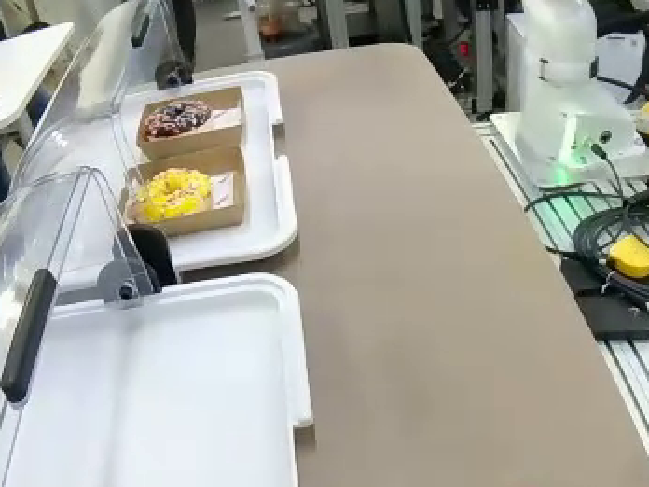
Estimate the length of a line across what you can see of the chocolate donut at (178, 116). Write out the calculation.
Physical size ≈ 9.2 cm
Edge pixels: (144, 131), (207, 106)
Size in pixels = √((207 - 144)² + (131 - 106)²) = 68 px
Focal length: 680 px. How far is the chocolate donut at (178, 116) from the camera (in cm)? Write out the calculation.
Distance from the camera = focal length × physical size / size in pixels = 680 × 9.2 / 68 = 92.0 cm
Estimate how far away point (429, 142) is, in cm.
79.7
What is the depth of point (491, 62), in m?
2.369
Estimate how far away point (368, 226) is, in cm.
69.2
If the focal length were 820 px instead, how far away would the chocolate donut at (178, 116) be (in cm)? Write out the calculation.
Distance from the camera = focal length × physical size / size in pixels = 820 × 9.2 / 68 = 110.9 cm
